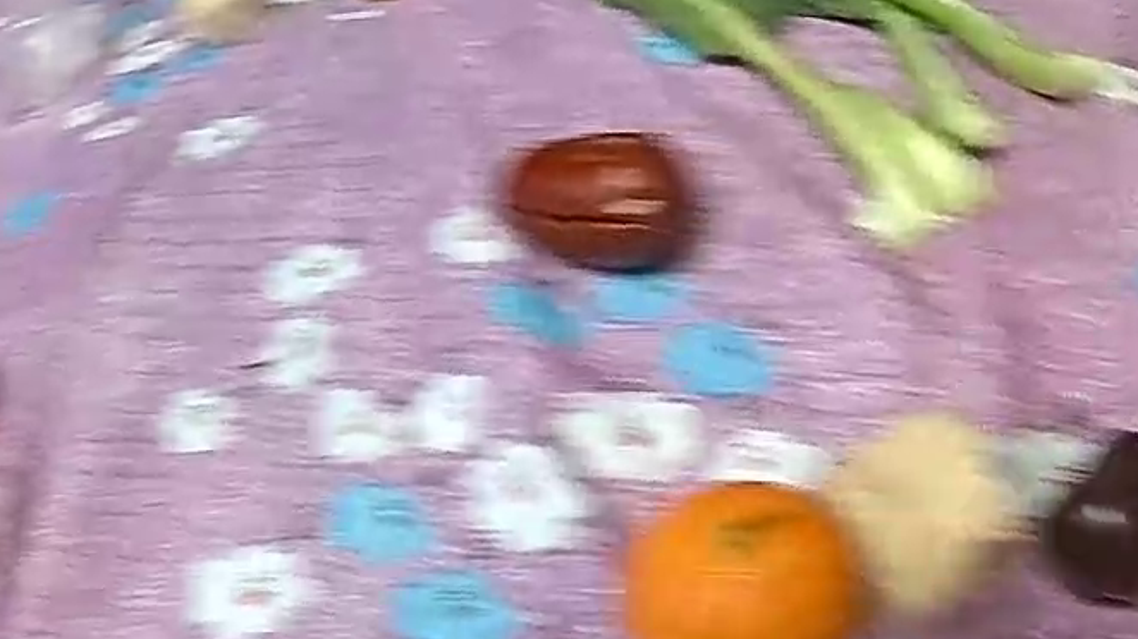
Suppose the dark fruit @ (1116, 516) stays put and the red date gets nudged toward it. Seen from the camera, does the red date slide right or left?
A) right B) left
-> A)
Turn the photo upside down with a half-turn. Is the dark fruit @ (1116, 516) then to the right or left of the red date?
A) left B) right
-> A)
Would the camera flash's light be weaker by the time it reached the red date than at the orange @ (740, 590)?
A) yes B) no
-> A)
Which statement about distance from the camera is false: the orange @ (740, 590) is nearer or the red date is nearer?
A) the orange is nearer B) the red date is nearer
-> B)
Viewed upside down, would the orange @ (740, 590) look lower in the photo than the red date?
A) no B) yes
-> A)
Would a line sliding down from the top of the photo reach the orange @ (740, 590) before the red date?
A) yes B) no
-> B)
